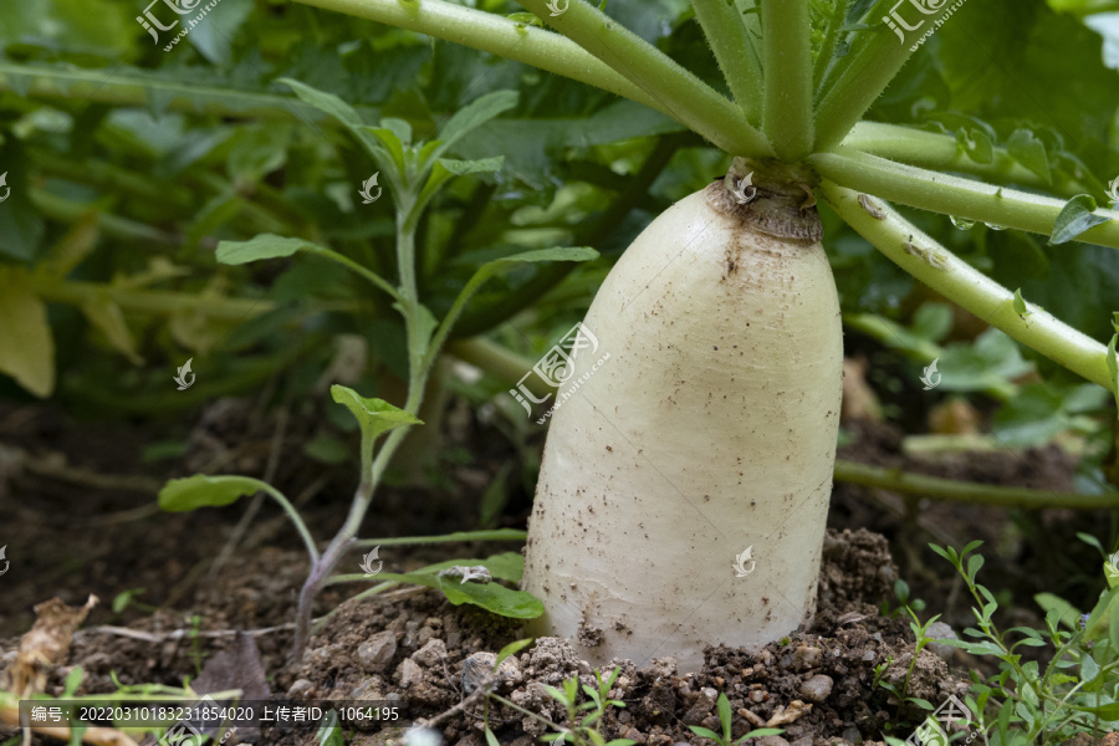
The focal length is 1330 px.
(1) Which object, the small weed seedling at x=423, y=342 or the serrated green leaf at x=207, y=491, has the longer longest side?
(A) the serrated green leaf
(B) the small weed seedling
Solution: B
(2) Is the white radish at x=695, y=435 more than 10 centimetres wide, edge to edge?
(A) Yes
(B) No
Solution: B
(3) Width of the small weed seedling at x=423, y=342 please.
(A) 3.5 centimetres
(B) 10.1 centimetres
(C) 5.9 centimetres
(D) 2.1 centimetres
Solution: B
